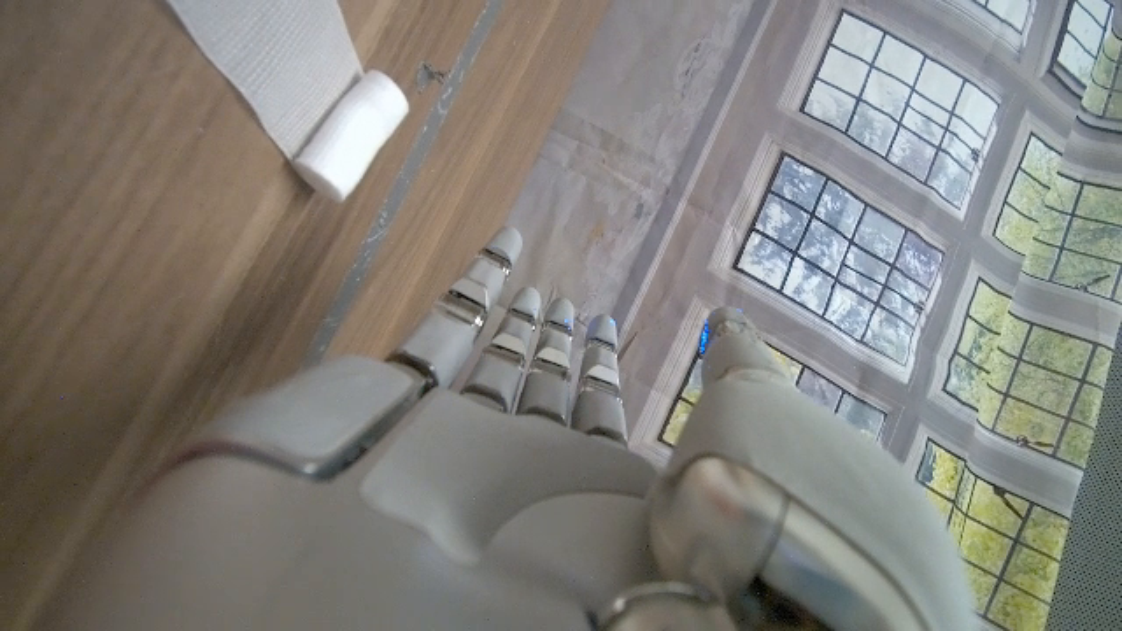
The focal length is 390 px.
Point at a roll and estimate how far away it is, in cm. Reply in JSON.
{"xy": [351, 130], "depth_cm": 16.7}
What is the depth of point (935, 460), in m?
0.53
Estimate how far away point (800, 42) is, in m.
0.56
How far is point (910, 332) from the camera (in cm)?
53.3
